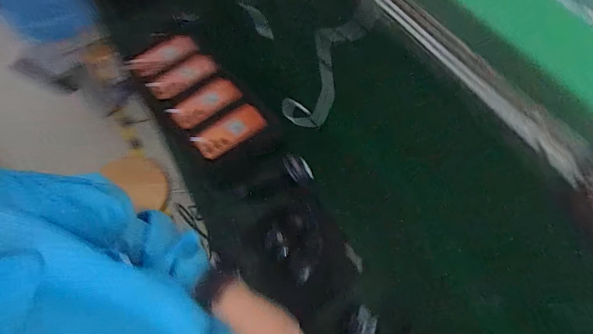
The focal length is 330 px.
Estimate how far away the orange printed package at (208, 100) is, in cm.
85.6
